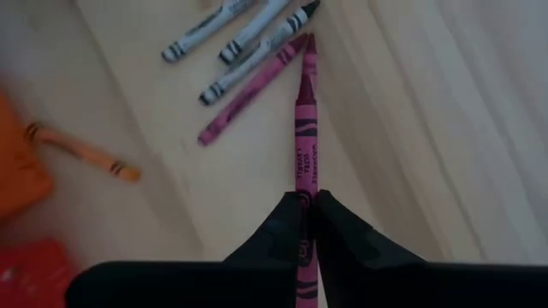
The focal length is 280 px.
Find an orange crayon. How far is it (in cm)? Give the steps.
Pixel: (38, 133)
Edges: (26, 127), (140, 176)
Span in the image = sqrt((140 - 26)**2 + (176 - 127)**2) = 124 px
Actual span ~ 8.1 cm
Depth = focal length * actual span / span in the image = 280 * 8.1 / 124 = 18.3 cm
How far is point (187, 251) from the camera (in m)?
0.18
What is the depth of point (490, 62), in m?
0.16
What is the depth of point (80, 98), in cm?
17.9
